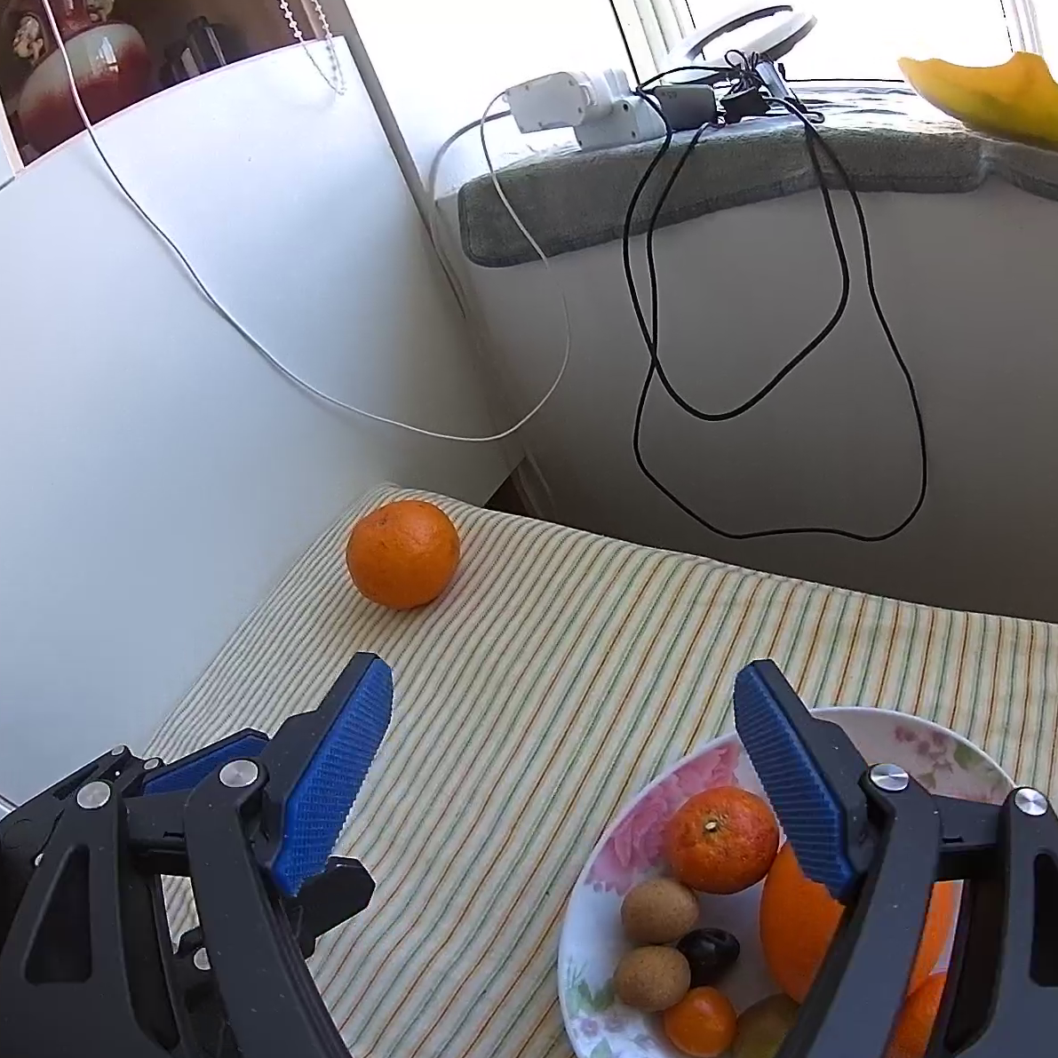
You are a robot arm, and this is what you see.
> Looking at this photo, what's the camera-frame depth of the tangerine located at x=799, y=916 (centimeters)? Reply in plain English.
From the lens, the tangerine located at x=799, y=916 is about 11.2cm away.
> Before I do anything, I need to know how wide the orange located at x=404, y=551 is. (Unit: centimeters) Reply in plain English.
Measured across, the orange located at x=404, y=551 comes to 7.0cm.
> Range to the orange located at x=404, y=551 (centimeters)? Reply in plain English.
The camera sees the orange located at x=404, y=551 at a depth of 30.4cm.
